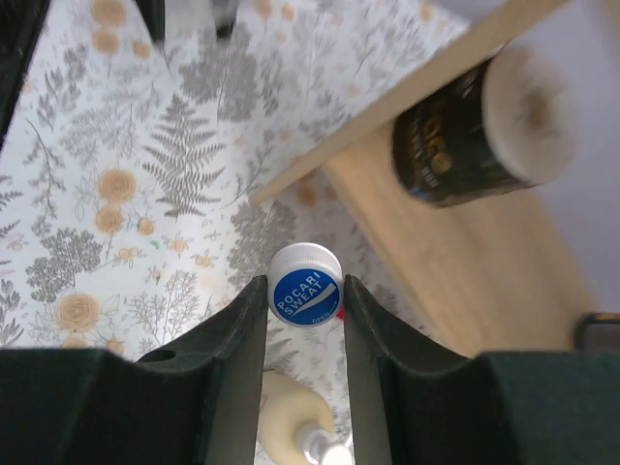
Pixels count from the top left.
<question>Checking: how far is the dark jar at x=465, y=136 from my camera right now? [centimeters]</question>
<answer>The camera is 25.9 cm from the dark jar at x=465, y=136.</answer>
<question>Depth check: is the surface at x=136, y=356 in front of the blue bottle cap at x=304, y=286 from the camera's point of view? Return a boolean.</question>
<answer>False</answer>
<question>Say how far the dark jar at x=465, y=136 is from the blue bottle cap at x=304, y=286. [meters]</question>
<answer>Best guess: 0.183 m.</answer>
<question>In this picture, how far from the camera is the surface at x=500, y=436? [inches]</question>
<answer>The camera is 1.4 in from the surface at x=500, y=436.</answer>
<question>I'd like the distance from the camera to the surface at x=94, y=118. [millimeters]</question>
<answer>Roughly 436 mm from the viewpoint.</answer>
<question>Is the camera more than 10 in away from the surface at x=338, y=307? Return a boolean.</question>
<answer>False</answer>
